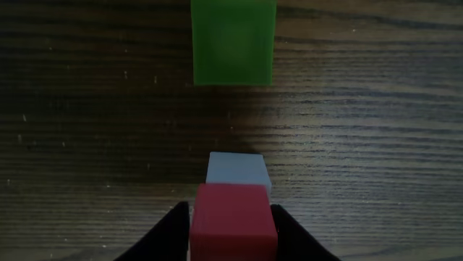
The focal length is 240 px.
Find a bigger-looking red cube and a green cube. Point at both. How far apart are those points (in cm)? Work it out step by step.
Bigger-looking red cube: pixel (234, 235), depth ≈ 6.7 cm
Green cube: pixel (234, 22), depth ≈ 7.0 cm
Gap in the image plane ≈ 6.2 cm
Depth gap = 7.0 - 6.7 = 0.3 cm
Total distance = √(gap in the image plane² + depth gap²) = √(6.2² + 0.3²) = 6.2 cm
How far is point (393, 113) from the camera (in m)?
0.109
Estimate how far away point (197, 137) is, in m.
0.112
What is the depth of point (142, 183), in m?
0.121
